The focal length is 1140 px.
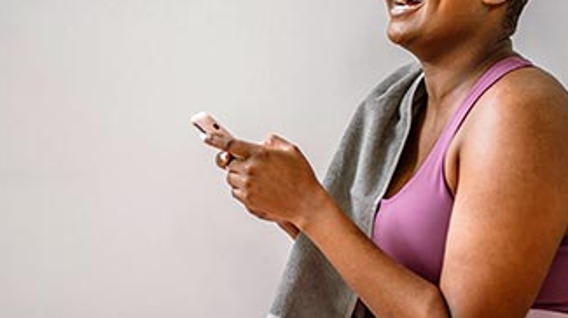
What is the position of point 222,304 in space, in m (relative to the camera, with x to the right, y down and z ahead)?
(-0.11, 0.26, 2.02)

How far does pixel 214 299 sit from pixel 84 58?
1.57 ft

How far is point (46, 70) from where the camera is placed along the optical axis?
198cm

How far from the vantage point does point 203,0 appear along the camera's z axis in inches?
78.0

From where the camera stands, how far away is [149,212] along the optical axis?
2.00m

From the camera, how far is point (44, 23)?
1975 mm

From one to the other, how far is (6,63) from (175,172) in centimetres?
35

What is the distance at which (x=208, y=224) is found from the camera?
201 cm

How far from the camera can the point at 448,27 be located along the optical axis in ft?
5.02

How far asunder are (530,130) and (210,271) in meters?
0.81

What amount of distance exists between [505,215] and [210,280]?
81cm

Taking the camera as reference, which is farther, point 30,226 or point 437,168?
point 30,226

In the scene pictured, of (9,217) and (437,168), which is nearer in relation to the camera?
(437,168)

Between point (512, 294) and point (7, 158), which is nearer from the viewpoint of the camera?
point (512, 294)

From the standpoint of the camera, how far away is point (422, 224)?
148cm

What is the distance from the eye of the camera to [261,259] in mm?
2014

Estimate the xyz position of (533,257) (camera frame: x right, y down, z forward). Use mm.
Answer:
(288, 114, 1319)

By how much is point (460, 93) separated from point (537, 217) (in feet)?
0.97

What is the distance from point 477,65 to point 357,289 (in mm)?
381

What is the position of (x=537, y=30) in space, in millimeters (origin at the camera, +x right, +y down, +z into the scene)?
(444, -225, 2002)

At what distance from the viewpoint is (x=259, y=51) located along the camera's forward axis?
1.99 metres
